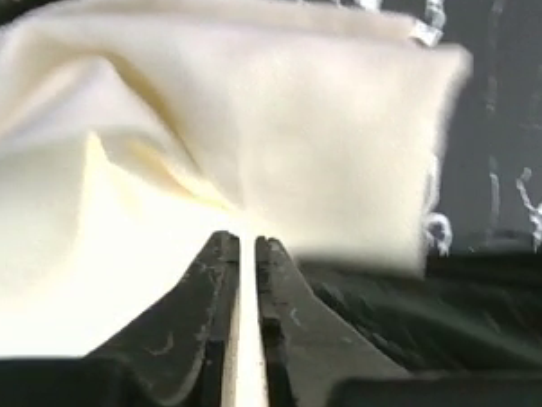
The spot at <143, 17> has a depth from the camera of 14.4 cm.
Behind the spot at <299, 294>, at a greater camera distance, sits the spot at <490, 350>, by 3.0 cm.
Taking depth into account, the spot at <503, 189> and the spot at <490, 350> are 22.9 cm apart.
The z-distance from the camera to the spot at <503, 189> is 35.3 cm.
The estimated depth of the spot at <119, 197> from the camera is 15.9 cm.
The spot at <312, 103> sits 14.1 cm from the camera.
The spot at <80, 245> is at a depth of 16.1 cm.
